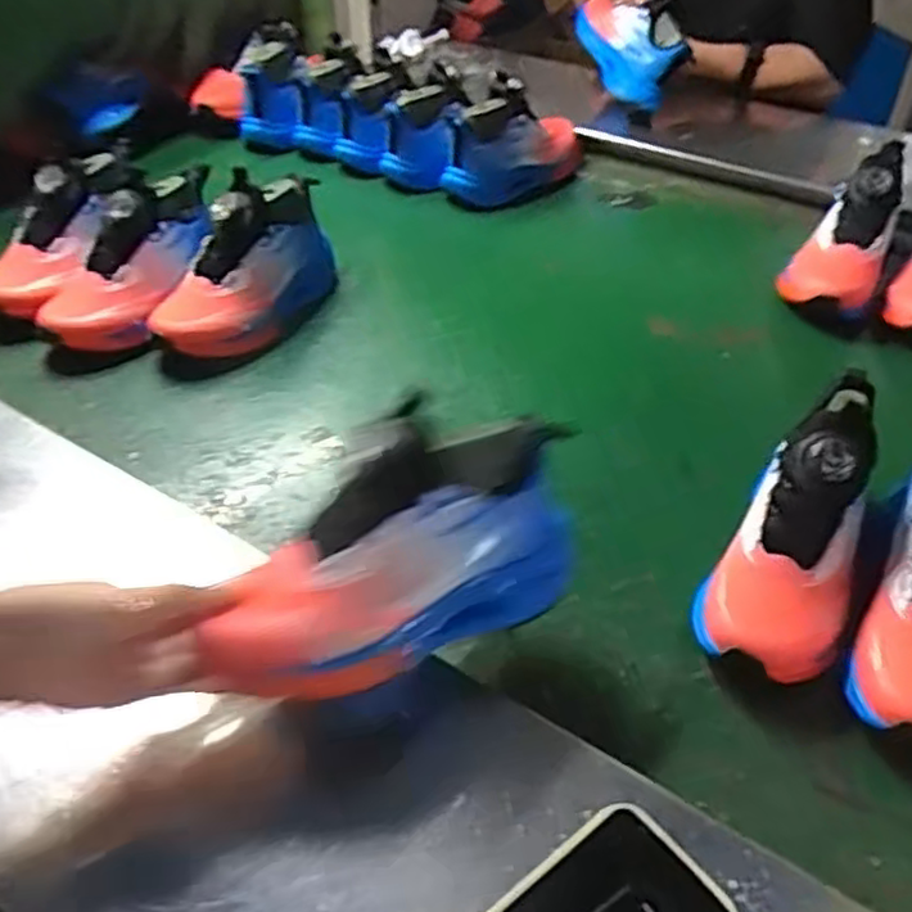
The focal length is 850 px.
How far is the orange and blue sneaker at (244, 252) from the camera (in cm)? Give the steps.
Edge pixels: (308, 177), (208, 359)
True size parallel to the image plane ~ 19.9 cm
Size in pixels = sqrt((308 - 208)**2 + (359 - 177)**2) = 208 px
Depth = focal length * true size / size in pixels = 850 * 19.9 / 208 = 81.3 cm
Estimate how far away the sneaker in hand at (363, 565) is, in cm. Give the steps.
Edge pixels: (546, 421), (305, 699)
True size parallel to the image plane ~ 19.9 cm
Size in pixels = sqrt((546 - 305)**2 + (699 - 421)**2) = 368 px
Depth = focal length * true size / size in pixels = 850 * 19.9 / 368 = 46.0 cm
